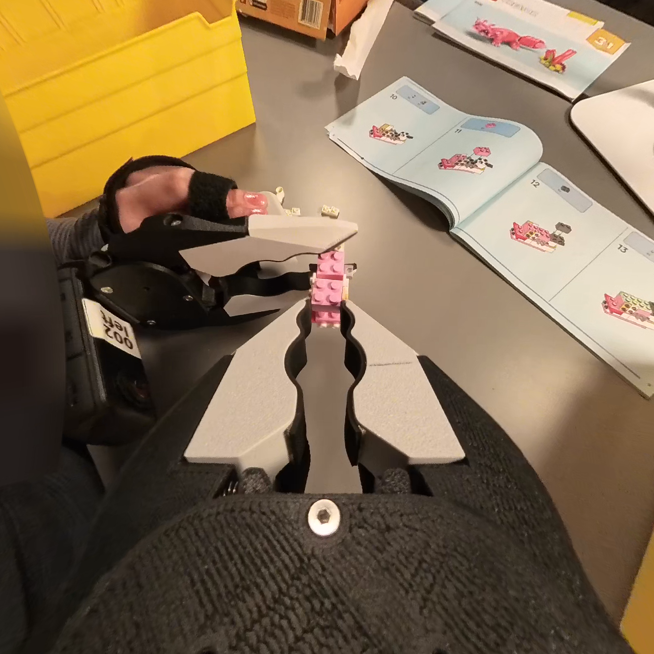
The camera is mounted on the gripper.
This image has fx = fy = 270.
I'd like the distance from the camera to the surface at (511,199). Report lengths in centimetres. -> 26.3 cm
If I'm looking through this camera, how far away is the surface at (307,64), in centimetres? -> 34.8 cm
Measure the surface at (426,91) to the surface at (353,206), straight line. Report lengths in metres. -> 0.184 m
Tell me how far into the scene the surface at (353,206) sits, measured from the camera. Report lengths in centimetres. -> 27.6 cm
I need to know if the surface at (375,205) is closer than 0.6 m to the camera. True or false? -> true
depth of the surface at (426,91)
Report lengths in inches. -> 12.6 in
